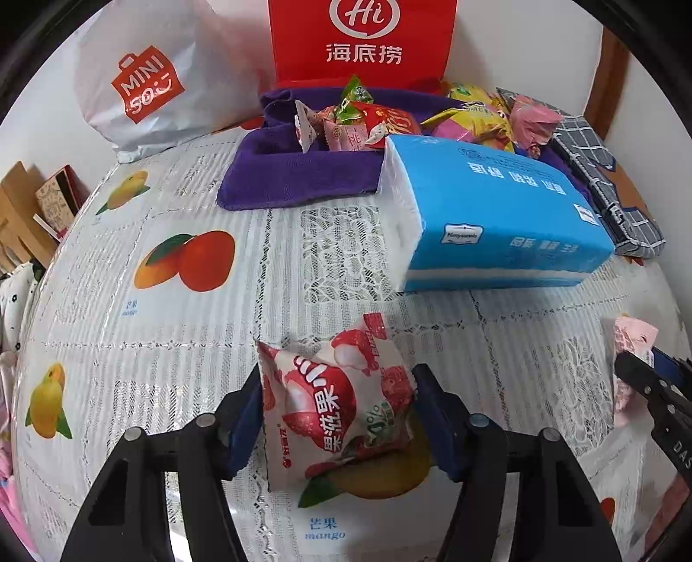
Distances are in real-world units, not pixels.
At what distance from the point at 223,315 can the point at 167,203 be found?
5.64 inches

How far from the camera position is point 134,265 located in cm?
15.6

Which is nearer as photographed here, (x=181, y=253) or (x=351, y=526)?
(x=351, y=526)

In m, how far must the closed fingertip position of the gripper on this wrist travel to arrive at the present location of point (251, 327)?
0.052

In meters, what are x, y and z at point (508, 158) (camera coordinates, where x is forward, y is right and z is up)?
(0.128, 0.108, 0.091)

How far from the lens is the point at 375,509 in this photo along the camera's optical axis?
0.086m

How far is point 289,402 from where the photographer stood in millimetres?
94

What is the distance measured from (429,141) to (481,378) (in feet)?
0.439

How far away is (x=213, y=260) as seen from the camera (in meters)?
0.157

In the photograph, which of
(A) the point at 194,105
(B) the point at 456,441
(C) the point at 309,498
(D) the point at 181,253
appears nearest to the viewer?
(B) the point at 456,441

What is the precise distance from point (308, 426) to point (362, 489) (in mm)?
39

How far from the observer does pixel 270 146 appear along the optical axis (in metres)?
0.184

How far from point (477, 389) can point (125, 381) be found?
196 millimetres

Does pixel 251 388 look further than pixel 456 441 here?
Yes

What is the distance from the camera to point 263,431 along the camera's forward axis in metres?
0.099

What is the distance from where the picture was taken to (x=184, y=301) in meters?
0.141

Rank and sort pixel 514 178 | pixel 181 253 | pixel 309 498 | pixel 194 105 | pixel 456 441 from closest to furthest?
pixel 456 441 < pixel 309 498 < pixel 514 178 < pixel 181 253 < pixel 194 105

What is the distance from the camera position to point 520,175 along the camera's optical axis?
0.118 m

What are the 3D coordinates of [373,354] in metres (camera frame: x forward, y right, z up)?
(0.108, 0.013, -0.022)

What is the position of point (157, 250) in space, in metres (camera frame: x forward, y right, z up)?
(0.162, -0.138, 0.037)

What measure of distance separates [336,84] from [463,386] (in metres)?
0.359

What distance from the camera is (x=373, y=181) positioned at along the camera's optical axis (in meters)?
0.176

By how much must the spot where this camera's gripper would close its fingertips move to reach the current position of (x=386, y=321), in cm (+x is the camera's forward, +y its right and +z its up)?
(0.6, 2.3, 2.4)

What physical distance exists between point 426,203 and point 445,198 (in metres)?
0.011

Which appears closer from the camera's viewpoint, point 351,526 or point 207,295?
point 351,526

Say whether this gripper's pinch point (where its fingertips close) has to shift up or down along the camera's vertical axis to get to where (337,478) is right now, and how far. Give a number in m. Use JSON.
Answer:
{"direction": "down", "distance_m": 0.040}

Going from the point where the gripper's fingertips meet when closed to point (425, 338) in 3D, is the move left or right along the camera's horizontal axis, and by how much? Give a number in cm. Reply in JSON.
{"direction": "right", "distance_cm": 4.4}
